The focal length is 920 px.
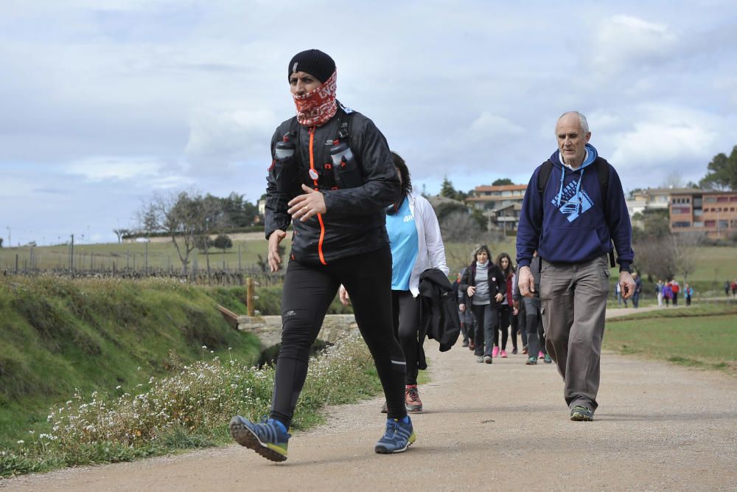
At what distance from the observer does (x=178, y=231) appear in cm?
6259

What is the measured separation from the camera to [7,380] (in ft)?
51.6

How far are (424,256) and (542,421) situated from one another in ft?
6.46

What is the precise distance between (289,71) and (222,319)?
24.1 meters

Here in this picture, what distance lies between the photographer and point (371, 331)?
537 cm

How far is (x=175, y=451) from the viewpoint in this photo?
5832 mm

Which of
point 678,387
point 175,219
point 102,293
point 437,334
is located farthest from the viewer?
point 175,219

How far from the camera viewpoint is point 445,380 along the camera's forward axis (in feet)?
38.5

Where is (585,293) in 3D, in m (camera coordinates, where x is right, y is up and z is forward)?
(1.65, -0.36, 7.02)

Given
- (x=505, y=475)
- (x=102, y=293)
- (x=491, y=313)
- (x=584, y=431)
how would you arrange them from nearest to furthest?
(x=505, y=475) → (x=584, y=431) → (x=491, y=313) → (x=102, y=293)

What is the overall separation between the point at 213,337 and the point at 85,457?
21.2 meters

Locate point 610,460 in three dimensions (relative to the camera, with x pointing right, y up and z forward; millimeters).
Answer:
(1291, -1144, 4914)

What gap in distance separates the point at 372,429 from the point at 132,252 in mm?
41856

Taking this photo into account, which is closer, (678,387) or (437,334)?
(437,334)

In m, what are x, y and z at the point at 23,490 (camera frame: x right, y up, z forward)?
(-1.72, -1.22, 4.60)

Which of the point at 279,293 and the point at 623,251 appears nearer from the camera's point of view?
the point at 623,251

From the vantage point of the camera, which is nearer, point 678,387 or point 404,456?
point 404,456

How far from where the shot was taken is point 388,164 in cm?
501

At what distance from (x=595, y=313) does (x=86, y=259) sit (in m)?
33.2

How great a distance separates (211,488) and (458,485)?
1.17 m

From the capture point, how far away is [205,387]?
7625 mm

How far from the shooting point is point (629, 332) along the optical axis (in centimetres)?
2806

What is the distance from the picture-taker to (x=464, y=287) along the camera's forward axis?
1633 cm
